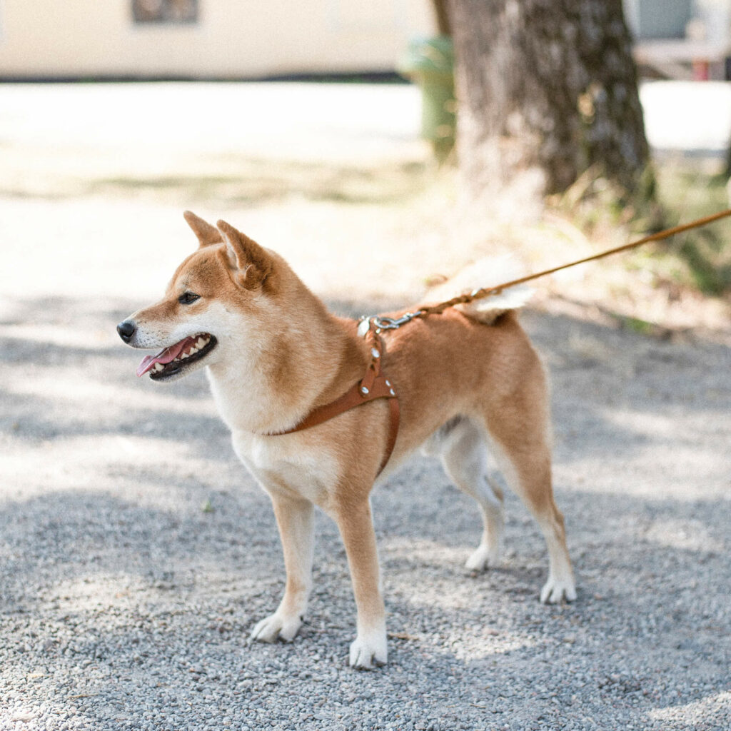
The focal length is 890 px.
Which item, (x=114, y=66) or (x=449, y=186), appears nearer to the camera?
(x=449, y=186)

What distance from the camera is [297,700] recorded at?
9.66ft

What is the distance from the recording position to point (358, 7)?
24609mm

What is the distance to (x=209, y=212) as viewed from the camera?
9758 mm

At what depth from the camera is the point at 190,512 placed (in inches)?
165

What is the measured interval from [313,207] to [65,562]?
22.4 feet

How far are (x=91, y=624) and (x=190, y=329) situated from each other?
3.98ft

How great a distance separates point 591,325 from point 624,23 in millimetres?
2752

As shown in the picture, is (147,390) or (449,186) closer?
(147,390)

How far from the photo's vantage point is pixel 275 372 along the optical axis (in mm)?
3000

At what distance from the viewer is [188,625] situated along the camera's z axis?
10.9 feet

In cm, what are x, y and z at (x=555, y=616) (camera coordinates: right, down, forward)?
(76, 100, 355)

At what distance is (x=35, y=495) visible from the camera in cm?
422

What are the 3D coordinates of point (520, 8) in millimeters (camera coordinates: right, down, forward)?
(1259, -2910, 7270)

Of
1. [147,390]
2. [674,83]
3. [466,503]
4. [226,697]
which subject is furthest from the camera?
[674,83]

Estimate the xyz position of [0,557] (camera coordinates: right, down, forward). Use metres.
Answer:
(-1.49, 0.79, 3.65)

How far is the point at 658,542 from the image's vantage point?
4.15 m

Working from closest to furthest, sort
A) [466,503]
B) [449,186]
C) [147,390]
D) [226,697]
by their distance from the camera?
[226,697] < [466,503] < [147,390] < [449,186]

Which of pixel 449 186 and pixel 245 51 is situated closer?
pixel 449 186

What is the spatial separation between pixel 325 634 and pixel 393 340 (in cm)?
114

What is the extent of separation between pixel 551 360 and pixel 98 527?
3508mm

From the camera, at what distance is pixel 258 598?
355cm

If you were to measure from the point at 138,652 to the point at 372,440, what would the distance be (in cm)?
111
